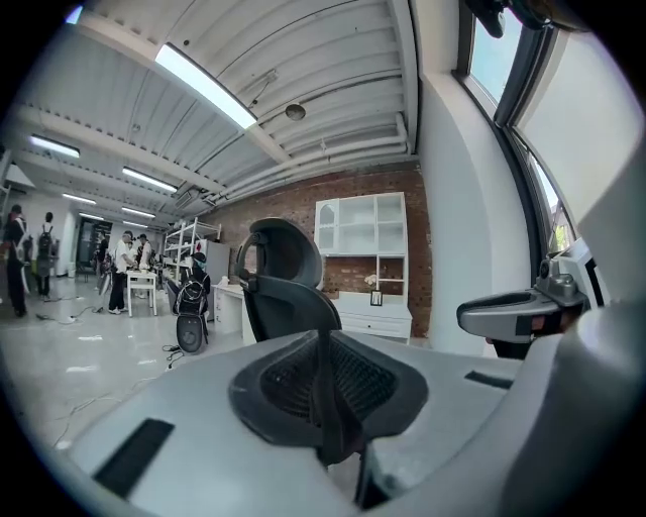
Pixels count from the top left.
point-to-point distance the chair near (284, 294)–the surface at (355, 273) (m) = 1.62
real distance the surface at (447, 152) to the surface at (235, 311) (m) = 3.10
